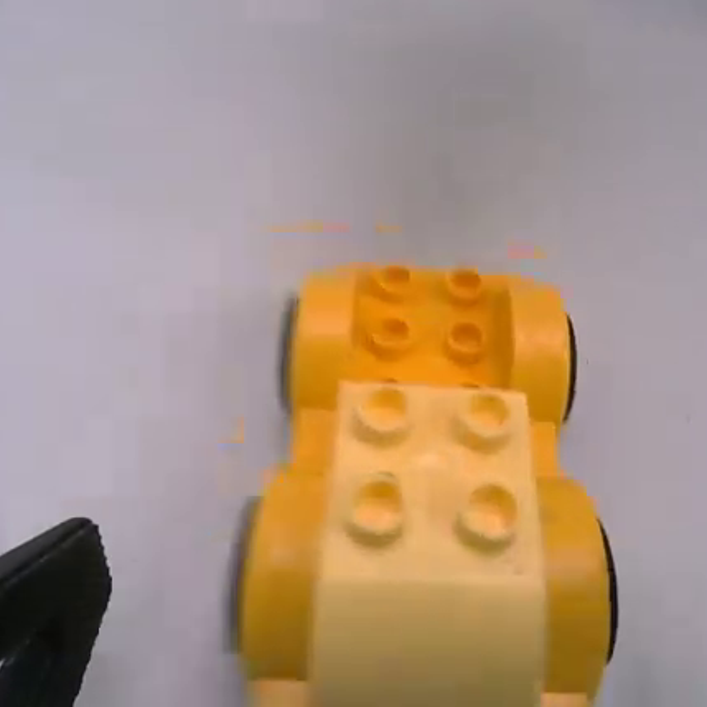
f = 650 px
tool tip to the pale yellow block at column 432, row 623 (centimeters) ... 1.0
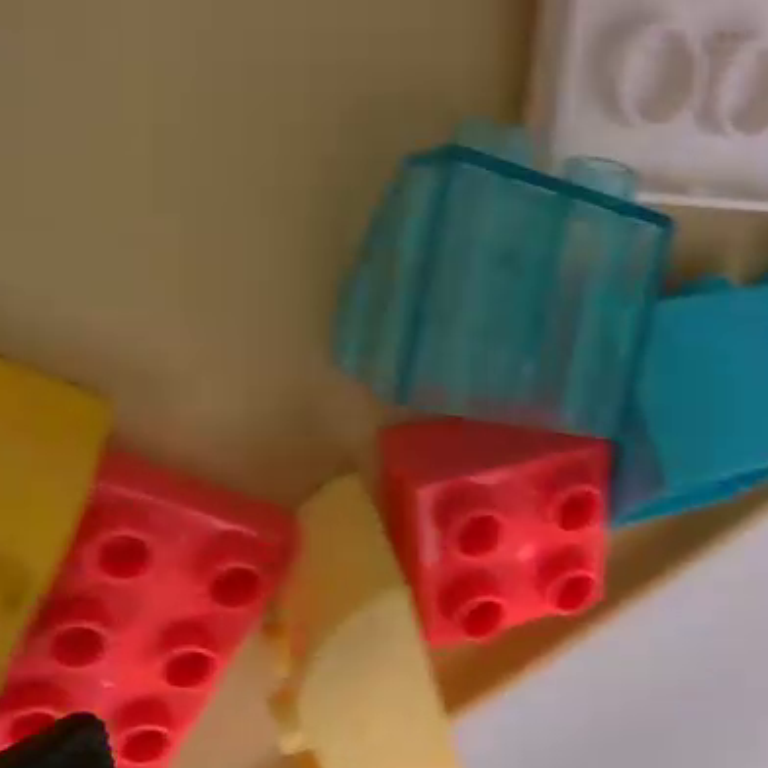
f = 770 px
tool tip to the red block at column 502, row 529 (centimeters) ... 3.5
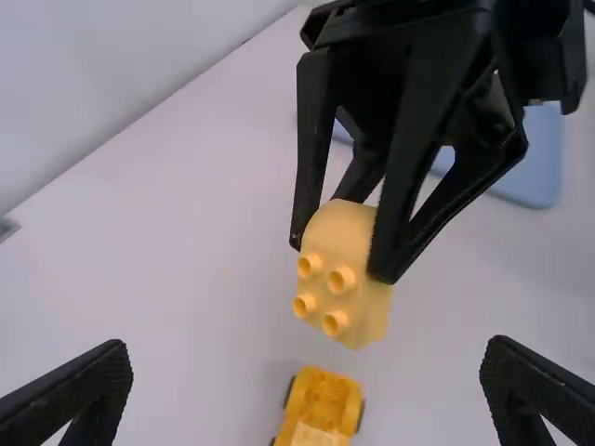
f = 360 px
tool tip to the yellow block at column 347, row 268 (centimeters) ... 3.2
